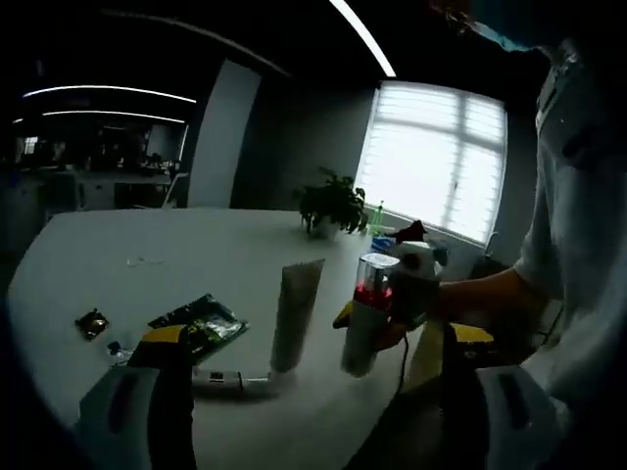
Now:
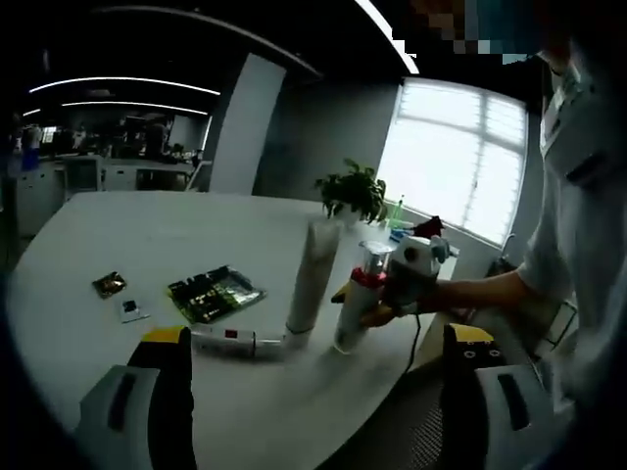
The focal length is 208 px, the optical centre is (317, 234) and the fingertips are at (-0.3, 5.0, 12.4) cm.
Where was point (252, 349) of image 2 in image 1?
[239, 387]
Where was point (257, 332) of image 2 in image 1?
[242, 372]
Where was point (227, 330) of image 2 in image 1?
[212, 372]
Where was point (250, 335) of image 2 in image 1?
[235, 375]
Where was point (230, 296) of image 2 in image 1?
[212, 331]
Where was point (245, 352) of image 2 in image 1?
[233, 390]
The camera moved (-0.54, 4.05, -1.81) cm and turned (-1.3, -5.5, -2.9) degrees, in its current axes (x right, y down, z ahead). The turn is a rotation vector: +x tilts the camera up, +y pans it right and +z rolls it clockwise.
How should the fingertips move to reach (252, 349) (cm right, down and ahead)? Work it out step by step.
In image 1: (239, 387)
Lens distortion: too large to triangulate
Depth ≈ 21.7 cm
Right of the camera ≈ -8.0 cm
Down from the camera ≈ 14.0 cm
Offset = (right, down, depth) - fingertips = (-8.0, 14.0, 21.7) - (-0.3, 5.0, 12.4) = (-7.7, 9.0, 9.3) cm
Between the fingers? no
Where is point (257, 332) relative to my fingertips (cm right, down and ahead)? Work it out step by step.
In image 1: (242, 372)
Lens distortion: too large to triangulate
Depth ≈ 23.9 cm
Right of the camera ≈ -7.8 cm
Down from the camera ≈ 12.6 cm
Offset = (right, down, depth) - fingertips = (-7.8, 12.6, 23.9) - (-0.3, 5.0, 12.4) = (-7.5, 7.6, 11.5) cm
Between the fingers? no
